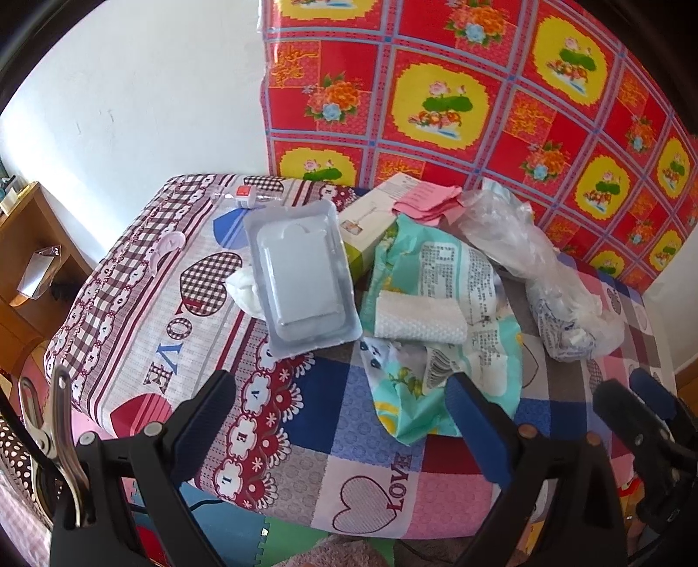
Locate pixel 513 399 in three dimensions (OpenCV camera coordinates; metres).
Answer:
(0.133, 0.077, 0.160)

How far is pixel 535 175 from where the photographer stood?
0.267m

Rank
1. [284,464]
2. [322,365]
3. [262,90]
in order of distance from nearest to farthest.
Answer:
[284,464] < [322,365] < [262,90]

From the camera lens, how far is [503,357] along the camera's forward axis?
0.594 feet

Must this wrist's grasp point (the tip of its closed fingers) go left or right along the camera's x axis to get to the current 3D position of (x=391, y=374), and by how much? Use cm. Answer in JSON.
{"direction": "right", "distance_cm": 3.7}

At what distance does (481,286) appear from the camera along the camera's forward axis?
0.779ft

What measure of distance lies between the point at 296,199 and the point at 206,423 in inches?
12.52

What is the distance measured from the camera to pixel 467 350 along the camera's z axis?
207mm

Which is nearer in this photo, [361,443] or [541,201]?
[361,443]

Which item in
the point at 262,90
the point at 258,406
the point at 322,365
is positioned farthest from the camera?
the point at 262,90

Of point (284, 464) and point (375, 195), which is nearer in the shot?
point (284, 464)

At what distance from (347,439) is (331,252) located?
14.7 centimetres

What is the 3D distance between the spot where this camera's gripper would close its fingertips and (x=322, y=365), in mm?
93

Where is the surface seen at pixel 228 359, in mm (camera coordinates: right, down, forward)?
(-95, 54, 215)

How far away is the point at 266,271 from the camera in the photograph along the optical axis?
0.196 m

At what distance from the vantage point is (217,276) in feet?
0.871

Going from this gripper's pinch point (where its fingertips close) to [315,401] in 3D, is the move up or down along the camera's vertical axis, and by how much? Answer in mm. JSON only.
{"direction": "down", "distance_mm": 48}

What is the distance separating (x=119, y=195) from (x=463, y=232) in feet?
2.323

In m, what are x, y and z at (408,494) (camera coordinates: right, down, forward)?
(0.055, 0.152, 0.160)

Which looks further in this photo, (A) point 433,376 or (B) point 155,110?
(B) point 155,110

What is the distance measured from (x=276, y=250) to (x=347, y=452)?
164mm

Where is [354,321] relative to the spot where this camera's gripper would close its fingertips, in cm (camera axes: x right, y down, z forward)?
(1.3, -1.6, 8.0)

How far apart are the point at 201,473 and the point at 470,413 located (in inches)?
7.76

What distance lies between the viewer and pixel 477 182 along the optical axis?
31.0 cm

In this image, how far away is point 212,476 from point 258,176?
38.3 centimetres

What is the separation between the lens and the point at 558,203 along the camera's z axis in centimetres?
28.3

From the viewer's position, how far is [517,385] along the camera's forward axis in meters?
0.163
